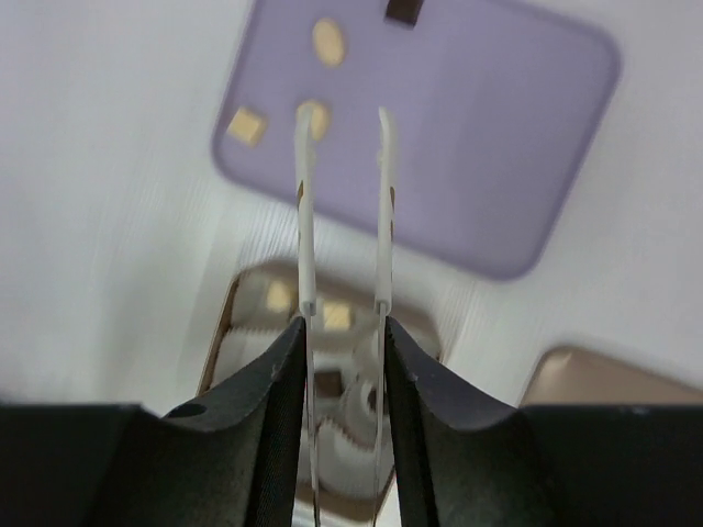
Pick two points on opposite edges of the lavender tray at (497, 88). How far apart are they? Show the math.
Real size ≈ 31.0 cm
Opposite edges: (241, 50), (579, 165)
Apparent size = √((579 - 241)² + (165 - 50)²) = 357 px
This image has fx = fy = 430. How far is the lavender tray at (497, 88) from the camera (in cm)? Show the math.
Depth = focal length × real size / apparent size = 430 × 31.0 / 357 = 37.3 cm
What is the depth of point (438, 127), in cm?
37.1
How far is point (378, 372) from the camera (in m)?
0.39
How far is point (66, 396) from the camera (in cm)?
44.3
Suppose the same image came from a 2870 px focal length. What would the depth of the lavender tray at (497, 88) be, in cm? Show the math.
Depth = focal length × real size / apparent size = 2870 × 31.0 / 357 = 249.2 cm
